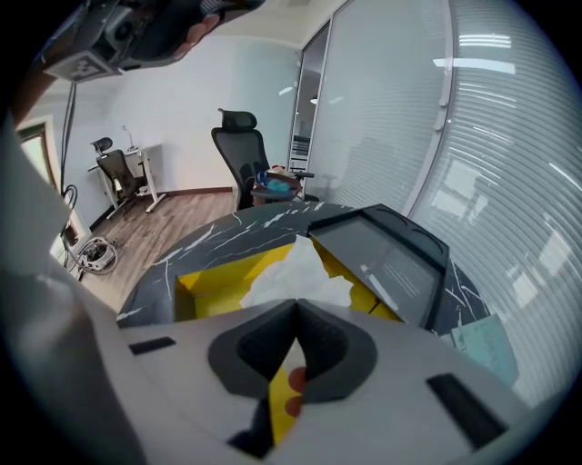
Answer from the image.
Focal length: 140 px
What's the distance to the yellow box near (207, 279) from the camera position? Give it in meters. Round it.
It's 0.15 meters away.
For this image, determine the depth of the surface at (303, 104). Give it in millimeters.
1657 millimeters, roughly.
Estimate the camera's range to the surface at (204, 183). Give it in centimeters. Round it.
The camera is 193 centimeters from the surface at (204, 183).
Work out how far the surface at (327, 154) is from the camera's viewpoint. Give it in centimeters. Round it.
Roughly 99 centimeters from the viewpoint.
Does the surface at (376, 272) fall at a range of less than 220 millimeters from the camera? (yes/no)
yes
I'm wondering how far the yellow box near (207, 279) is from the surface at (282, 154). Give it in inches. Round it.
Approximately 93 inches.
